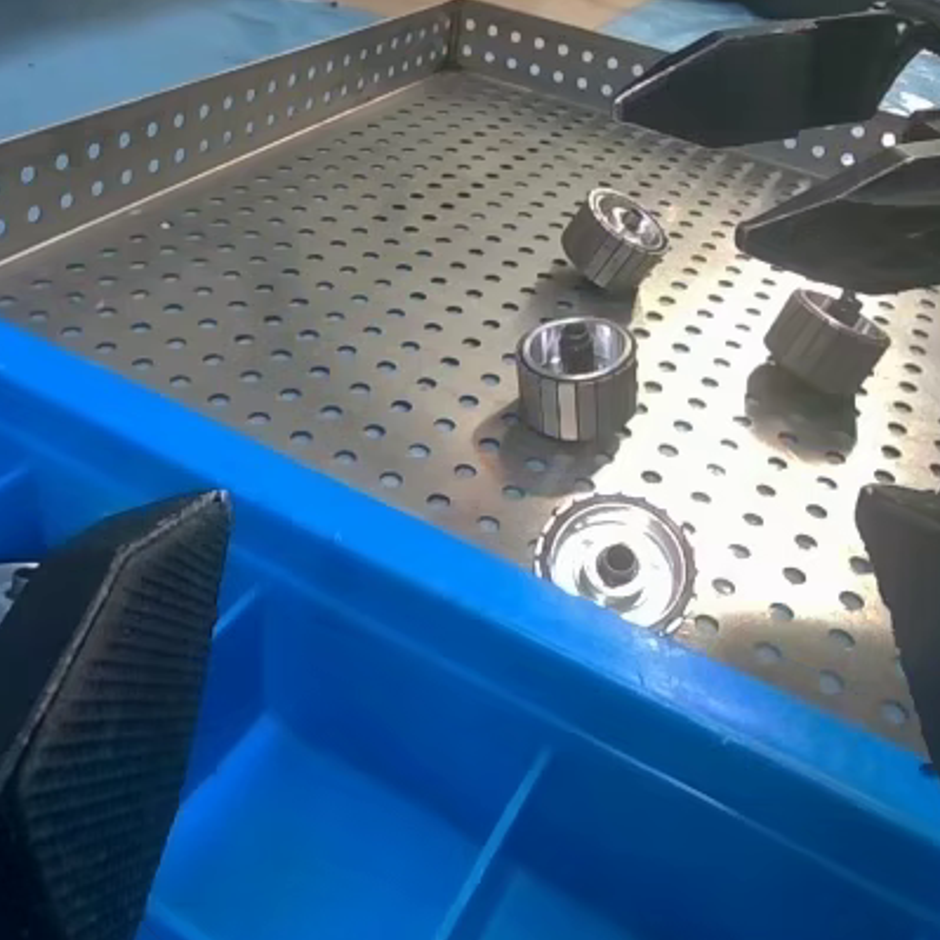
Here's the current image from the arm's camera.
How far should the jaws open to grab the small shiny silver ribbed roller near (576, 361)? That'd be about 3.5 cm.
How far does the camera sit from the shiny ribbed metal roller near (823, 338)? Roughly 31.0 cm.
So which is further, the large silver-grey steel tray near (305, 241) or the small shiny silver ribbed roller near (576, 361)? The large silver-grey steel tray, I'd say.
